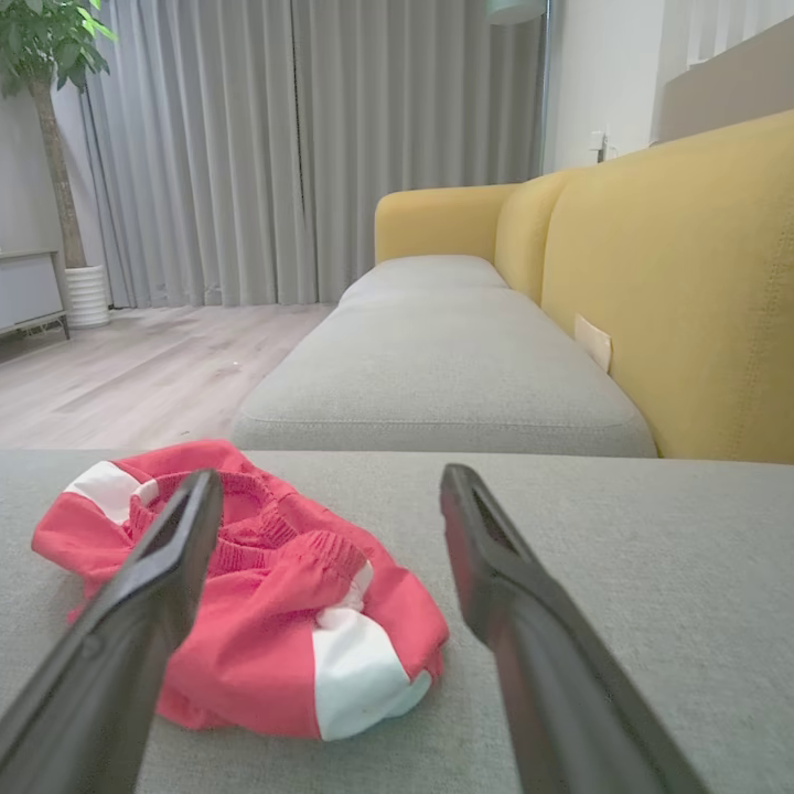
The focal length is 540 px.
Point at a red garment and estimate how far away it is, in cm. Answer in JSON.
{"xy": [304, 660], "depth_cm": 20.0}
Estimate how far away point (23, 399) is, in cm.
205.7
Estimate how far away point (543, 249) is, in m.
1.587
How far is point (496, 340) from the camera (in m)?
0.917
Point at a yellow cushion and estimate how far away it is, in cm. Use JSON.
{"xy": [790, 251], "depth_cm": 49.3}
